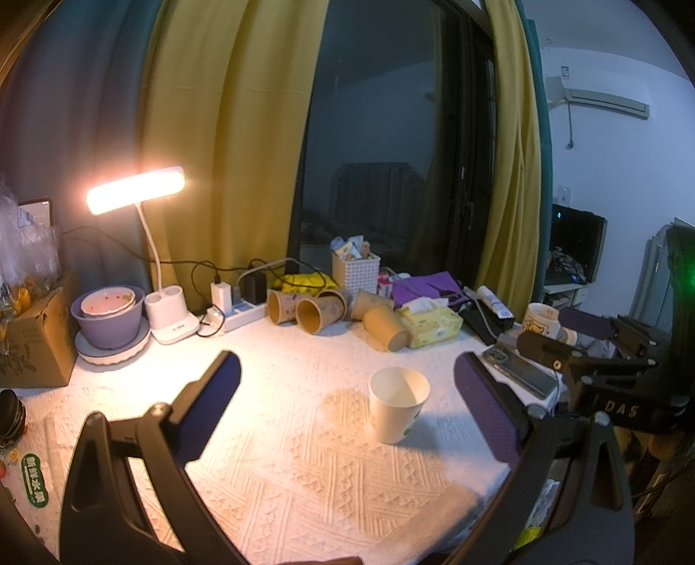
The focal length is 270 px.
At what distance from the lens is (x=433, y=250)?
122.4 cm

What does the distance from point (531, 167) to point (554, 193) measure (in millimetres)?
894

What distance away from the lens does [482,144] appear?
3.262ft

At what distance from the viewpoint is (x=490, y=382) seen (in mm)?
82

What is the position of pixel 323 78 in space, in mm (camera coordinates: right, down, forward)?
(-62, -570, 585)

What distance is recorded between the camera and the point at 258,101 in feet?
1.375

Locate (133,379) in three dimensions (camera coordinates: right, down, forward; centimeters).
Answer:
(-33.9, 15.4, 30.2)

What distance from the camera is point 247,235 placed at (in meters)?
0.542

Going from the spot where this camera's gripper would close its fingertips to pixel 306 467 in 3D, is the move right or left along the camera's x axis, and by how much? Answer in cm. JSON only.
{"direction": "left", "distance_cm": 4.3}

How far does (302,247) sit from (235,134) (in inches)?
14.46

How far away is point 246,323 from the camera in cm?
53.1

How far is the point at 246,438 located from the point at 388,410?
17.7 centimetres

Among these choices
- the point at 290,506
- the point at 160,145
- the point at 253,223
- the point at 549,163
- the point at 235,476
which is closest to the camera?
the point at 290,506

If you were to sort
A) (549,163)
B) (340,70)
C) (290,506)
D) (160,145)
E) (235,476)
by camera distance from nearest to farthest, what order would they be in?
1. (290,506)
2. (235,476)
3. (160,145)
4. (340,70)
5. (549,163)

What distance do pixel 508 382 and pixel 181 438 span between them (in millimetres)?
486

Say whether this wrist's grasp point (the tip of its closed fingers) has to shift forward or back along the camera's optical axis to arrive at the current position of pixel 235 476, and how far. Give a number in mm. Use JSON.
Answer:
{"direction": "forward", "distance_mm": 83}

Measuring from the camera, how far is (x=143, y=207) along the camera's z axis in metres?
0.366

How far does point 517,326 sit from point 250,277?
65.1 cm

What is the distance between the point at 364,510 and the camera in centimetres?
19.4

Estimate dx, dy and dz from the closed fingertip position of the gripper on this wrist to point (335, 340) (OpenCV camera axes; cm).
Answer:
(-2.0, 7.8, 37.6)

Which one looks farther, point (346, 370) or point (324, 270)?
point (324, 270)

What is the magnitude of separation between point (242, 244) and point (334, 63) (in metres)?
0.598

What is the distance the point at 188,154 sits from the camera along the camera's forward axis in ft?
1.311

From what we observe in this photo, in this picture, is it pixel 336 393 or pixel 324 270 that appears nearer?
pixel 336 393

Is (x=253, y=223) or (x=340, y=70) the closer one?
(x=253, y=223)

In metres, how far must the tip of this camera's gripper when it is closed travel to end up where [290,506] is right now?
0.206

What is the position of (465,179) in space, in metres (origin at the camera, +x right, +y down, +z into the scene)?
(0.535, -0.461, 1.045)
